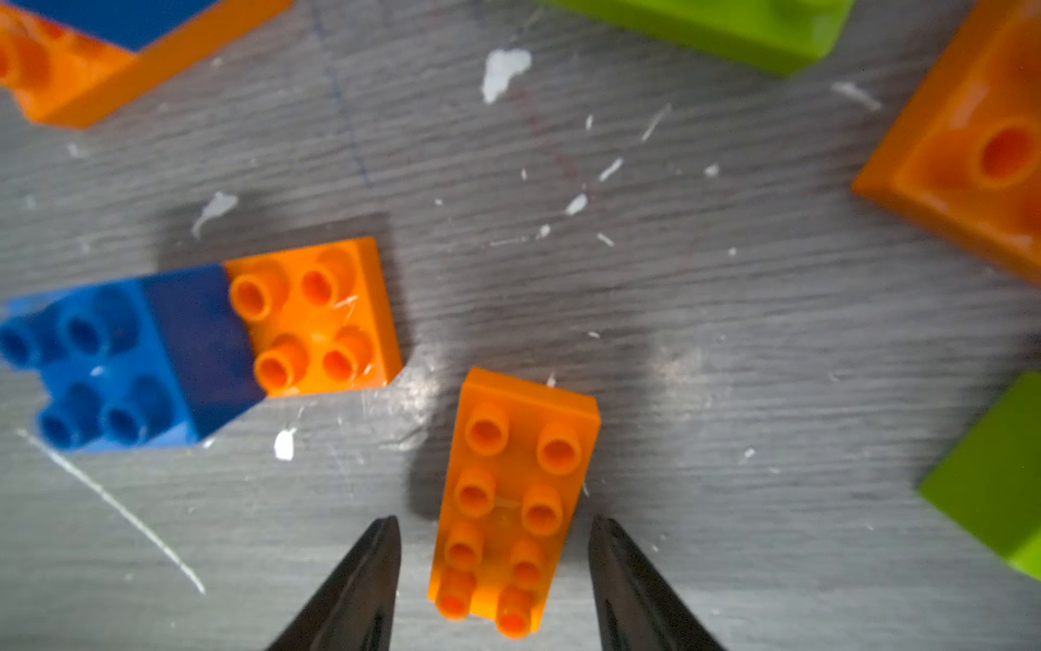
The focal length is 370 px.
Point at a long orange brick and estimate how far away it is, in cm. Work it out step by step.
Position in the image: (519, 495)
Opposite edges: (476, 616), (537, 383)
Apparent size = √((537 - 476)² + (616 - 383)²) = 241 px
Physical size ≈ 6.0 cm
Depth = focal length · physical size / apparent size = 370 · 6.0 / 241 = 9.2 cm
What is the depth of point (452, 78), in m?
0.07
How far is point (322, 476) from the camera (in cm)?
10.5
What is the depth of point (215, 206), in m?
0.09
